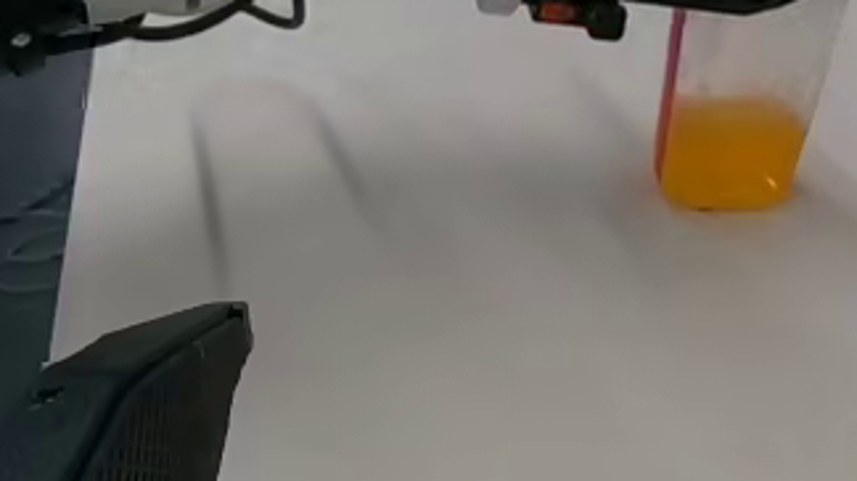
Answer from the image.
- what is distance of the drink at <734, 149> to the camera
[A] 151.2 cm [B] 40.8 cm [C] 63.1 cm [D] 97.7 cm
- B
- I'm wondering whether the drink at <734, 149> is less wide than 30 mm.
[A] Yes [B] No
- B
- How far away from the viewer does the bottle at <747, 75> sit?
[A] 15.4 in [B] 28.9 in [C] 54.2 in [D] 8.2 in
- A
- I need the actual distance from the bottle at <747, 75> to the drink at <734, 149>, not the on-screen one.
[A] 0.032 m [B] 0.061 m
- A
